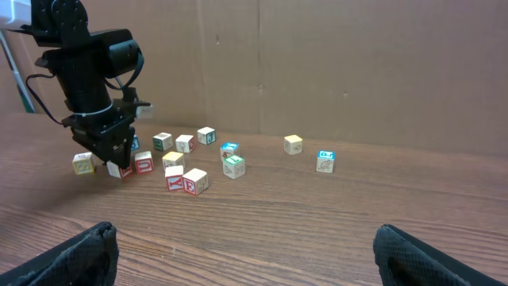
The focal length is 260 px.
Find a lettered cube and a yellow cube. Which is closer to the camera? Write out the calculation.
Lettered cube: at (196, 177), depth ≈ 42.1 cm
Yellow cube: at (83, 165), depth ≈ 49.1 cm
Comparison: 42.1 < 49.1
Closer: lettered cube
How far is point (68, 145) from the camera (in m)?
0.612
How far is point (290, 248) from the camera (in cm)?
32.2
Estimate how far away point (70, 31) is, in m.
0.328
